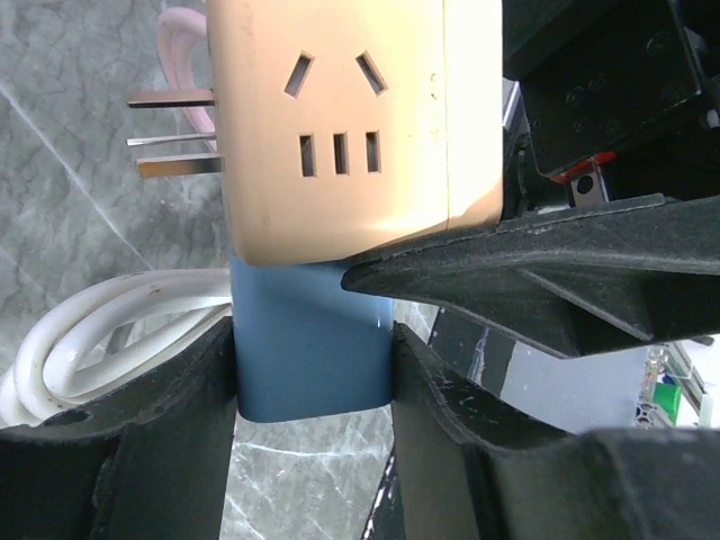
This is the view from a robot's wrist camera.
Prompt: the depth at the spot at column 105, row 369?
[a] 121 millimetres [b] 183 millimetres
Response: b

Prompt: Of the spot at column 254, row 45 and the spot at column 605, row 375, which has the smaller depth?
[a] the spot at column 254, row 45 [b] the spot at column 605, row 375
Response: a

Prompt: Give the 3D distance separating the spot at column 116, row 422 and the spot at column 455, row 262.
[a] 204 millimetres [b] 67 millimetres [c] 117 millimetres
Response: b

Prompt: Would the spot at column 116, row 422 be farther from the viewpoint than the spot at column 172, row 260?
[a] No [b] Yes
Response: a

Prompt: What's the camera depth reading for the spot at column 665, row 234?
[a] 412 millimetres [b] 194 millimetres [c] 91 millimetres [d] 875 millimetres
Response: c

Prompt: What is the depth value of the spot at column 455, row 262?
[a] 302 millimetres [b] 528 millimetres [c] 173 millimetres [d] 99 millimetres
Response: d

